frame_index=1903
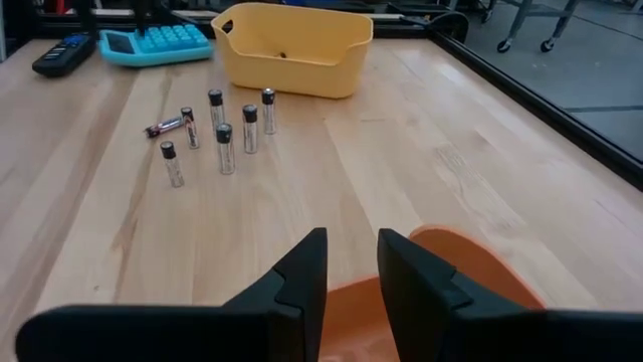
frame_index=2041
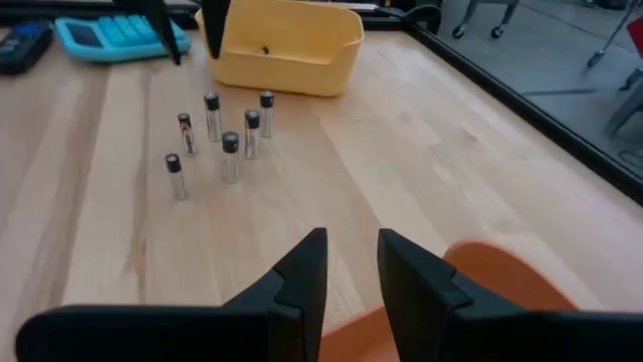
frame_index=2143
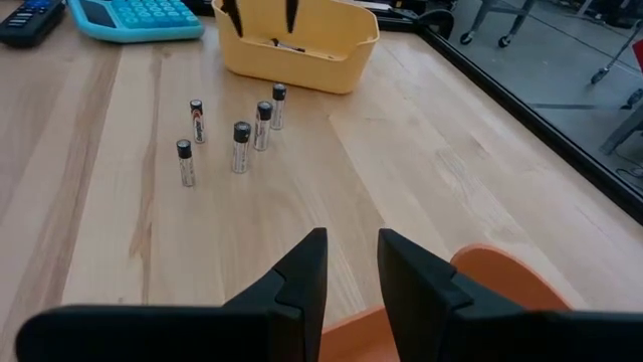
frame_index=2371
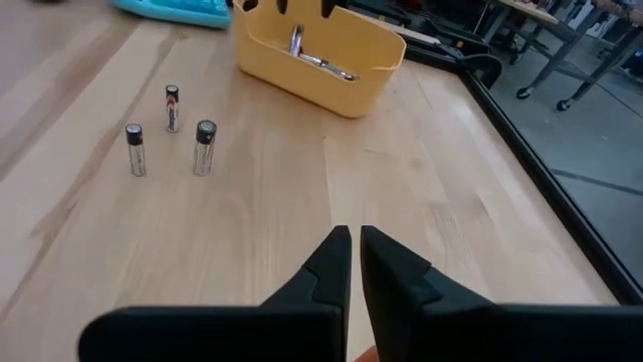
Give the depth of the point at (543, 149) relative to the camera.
The point at (543, 149) lies at roughly 92.7 in from the camera.

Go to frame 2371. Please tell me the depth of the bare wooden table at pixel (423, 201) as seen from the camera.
Relative to the camera, the bare wooden table at pixel (423, 201) sits at a depth of 13.1 in.

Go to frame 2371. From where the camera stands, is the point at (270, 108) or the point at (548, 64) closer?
Between the point at (270, 108) and the point at (548, 64), the lens is nearest to the point at (270, 108).

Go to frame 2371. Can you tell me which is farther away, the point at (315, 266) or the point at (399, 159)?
Of the point at (315, 266) and the point at (399, 159), the one sitting further away is the point at (399, 159).

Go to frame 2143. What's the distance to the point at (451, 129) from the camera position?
The range from the camera to the point at (451, 129) is 16.6 in.

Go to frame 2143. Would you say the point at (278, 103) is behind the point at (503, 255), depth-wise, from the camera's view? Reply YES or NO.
YES.

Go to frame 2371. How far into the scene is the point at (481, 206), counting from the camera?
The distance between the camera and the point at (481, 206) comes out to 14.1 in.

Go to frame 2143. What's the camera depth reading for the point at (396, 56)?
The distance between the camera and the point at (396, 56) comes out to 22.1 in.

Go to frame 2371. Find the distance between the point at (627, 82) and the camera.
The distance from the camera to the point at (627, 82) is 164.7 in.

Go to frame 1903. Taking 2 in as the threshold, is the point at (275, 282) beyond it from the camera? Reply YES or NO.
YES.

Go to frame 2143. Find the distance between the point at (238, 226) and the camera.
The distance between the camera and the point at (238, 226) comes out to 9.9 in.

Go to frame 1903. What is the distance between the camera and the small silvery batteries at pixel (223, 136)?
The small silvery batteries at pixel (223, 136) are at a depth of 10.9 in.

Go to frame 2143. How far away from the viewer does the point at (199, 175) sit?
From the lens, the point at (199, 175) is about 11.1 in away.

